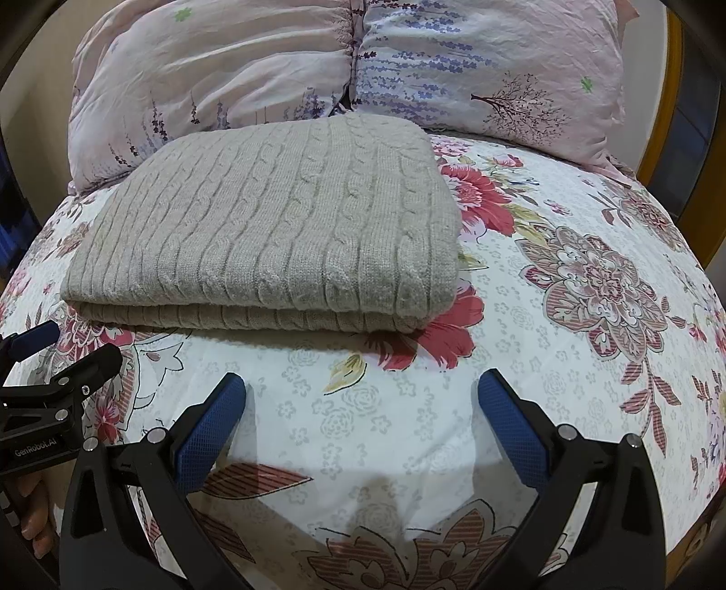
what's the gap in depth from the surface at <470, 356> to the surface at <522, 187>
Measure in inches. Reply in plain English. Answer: Along the optical axis, the surface at <522, 187> lies beyond the surface at <470, 356> by 4.2in.
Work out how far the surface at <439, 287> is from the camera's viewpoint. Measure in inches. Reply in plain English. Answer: The photo places the surface at <439, 287> at a depth of 3.9in.
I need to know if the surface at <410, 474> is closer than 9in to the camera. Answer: Yes.
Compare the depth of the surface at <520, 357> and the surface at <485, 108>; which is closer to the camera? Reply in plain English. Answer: The nearer to the camera, of the surface at <520, 357> and the surface at <485, 108>, is the surface at <520, 357>.
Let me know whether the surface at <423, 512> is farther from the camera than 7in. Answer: No.
